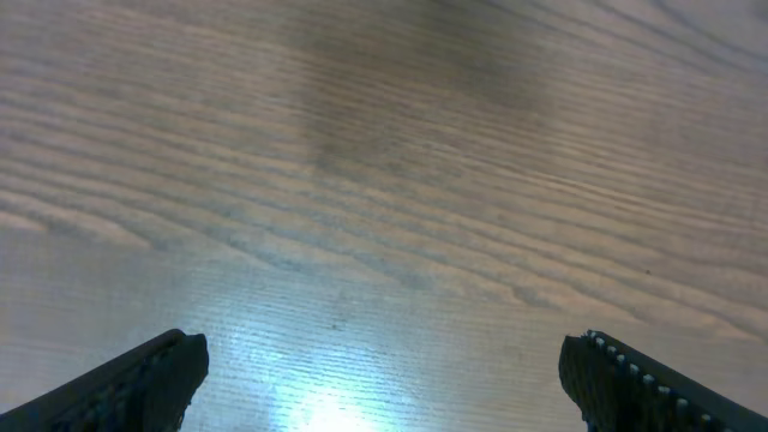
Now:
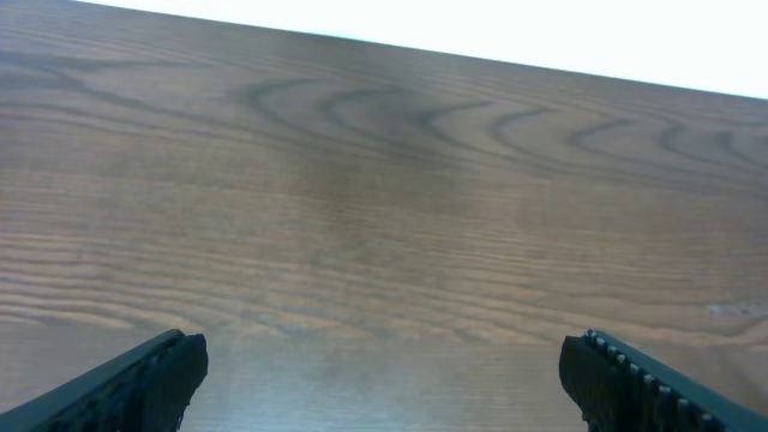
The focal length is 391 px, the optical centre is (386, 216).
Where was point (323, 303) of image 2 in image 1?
[330, 227]
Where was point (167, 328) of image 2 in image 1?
[98, 237]
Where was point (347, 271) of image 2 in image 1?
[370, 184]
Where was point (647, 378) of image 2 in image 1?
on the gripper
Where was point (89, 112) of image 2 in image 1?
out of view
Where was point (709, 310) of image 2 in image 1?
out of view
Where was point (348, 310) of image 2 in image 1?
[366, 242]
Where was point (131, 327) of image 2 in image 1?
[44, 229]
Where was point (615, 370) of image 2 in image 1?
on the gripper
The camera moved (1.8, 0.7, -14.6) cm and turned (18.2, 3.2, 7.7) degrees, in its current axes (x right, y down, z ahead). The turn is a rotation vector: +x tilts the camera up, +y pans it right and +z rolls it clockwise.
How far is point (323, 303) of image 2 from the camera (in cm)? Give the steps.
Match in image 1: (330, 227)
Lens distortion: small
Corrected for the turn = (330, 227) rotated by (-18.2, -3.2, -7.7) degrees = (314, 367)
Disparity in y = 367 - 303 = 64 px
Pixels from centre = 367 - 216 = 151 px
Depth = (focal length · move down - pixels from centre · move ahead) / disparity = (391 · 0.7 - 151 · (-14.6)) / 64 = (273.7 - (-2204.6)) / 64 = 2478.3 / 64 = 38.7 cm
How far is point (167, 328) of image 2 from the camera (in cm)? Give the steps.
Match in image 1: (98, 237)
Lens distortion: small
Corrected for the turn = (98, 237) rotated by (-18.2, -3.2, -7.7) degrees = (49, 420)
Disparity in x = 49 - 167 = -118 px
Pixels from centre = 49 - 386 = -337 px
Depth = (focal length · move right - pixels from centre · move ahead) / disparity = (391 · 1.8 - (-337) · (-14.6)) / (-118) = (703.8 - 4920.2) / (-118) = -4216.4 / (-118) = 35.7 cm
